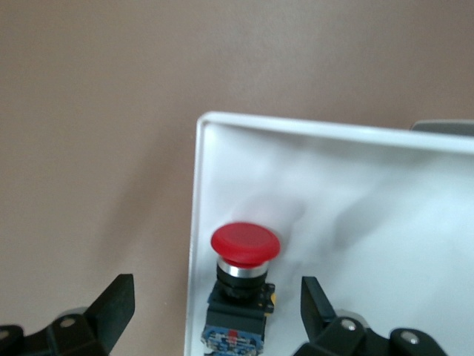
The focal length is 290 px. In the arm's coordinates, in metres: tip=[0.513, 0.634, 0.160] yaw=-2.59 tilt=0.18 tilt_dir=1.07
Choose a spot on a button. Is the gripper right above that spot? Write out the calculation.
Button: pixel (244, 243)
Going straight down, the gripper lands at: (220, 283)
Error right in the image ≈ 0.014 m
Error up in the image ≈ 0.025 m
Image right, in the arm's axes = (cos(yaw), sin(yaw)) = (cos(-2.59), sin(-2.59)) = (-0.852, -0.524)
Image up, in the arm's axes = (-sin(yaw), cos(yaw)) = (0.524, -0.852)
Move = error right × image right + error up × image up = 0.014 × (-0.852, -0.524) + 0.025 × (0.524, -0.852) = (0.001, -0.029) m
Target = tip + move = (0.513, 0.634) + (0.001, -0.029) = (0.514, 0.605) m
Distance to move = √(0.001² + (-0.029)²) = 0.029 m
Lined up (within 0.02 m)? 0.029 ≥ 0.02, so no
